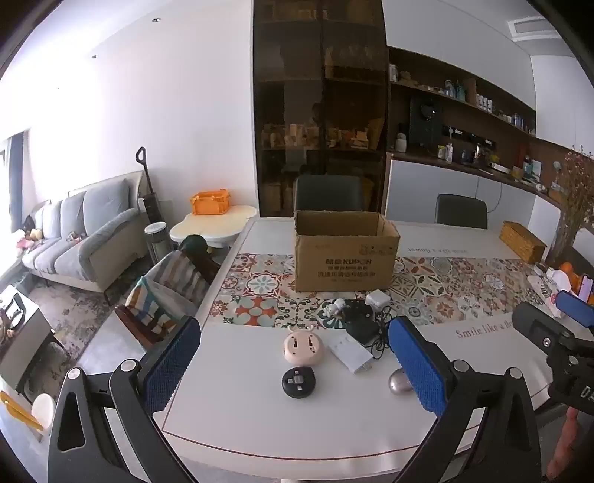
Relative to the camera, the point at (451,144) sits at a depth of 136.1 cm.
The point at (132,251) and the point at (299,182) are 162.9 cm apart.
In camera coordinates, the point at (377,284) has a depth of 51.0 cm.
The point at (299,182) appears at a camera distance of 116.5 cm.
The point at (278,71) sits 105.8 cm from the camera.
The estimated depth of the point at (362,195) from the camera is 118.4 cm.
